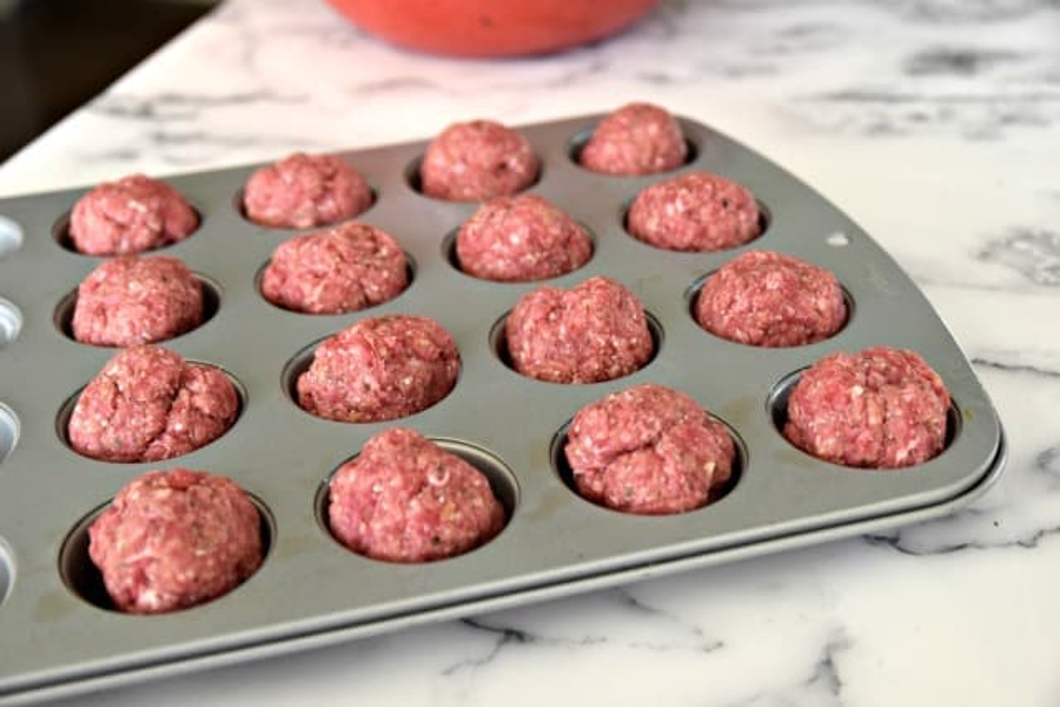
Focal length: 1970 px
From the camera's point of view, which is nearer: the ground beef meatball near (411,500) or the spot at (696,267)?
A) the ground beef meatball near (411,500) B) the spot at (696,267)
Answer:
A
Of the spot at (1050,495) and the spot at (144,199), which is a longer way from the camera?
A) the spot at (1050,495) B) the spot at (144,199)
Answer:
B
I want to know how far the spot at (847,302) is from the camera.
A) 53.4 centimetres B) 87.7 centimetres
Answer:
A
